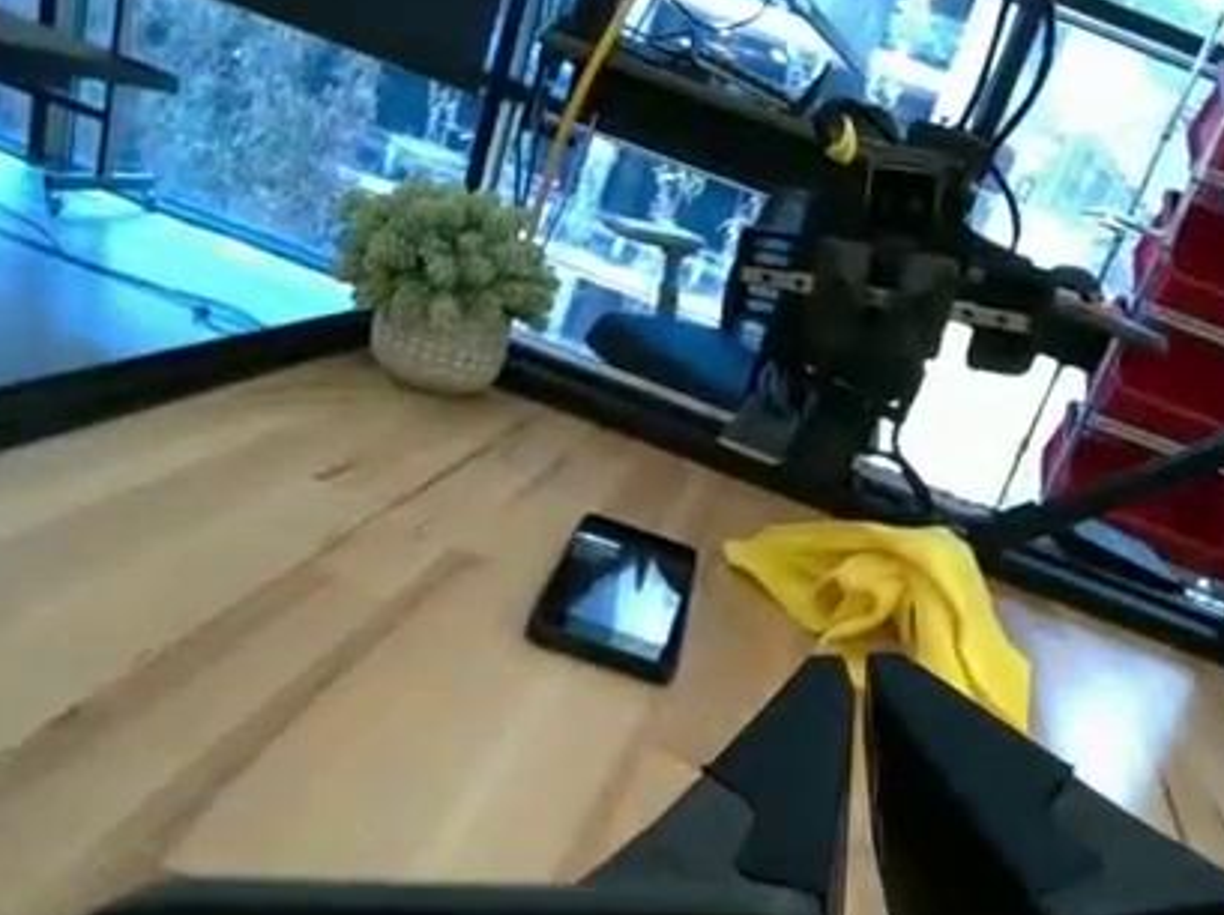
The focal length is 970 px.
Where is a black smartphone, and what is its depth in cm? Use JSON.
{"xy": [609, 611], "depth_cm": 51.4}
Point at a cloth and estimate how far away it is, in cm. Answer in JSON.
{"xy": [875, 581], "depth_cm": 56.6}
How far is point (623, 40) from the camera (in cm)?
123.8
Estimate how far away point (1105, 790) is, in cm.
52.2
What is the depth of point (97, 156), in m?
3.567
